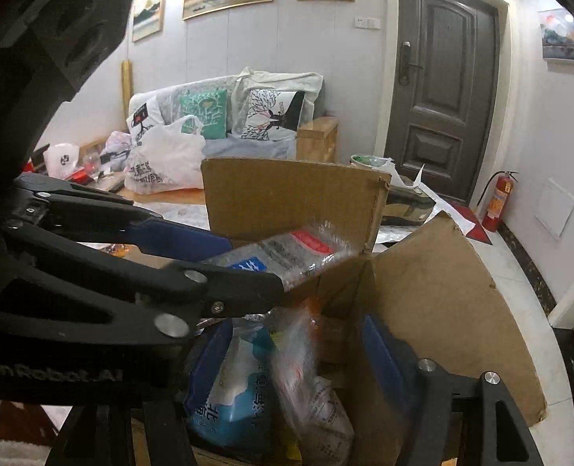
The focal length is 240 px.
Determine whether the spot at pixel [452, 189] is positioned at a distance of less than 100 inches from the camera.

Yep.

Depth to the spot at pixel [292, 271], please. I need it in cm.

12.3

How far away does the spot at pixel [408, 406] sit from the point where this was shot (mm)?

55

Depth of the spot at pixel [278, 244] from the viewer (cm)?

14.3

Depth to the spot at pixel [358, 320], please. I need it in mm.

184

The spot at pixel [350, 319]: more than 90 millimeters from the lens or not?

Yep.

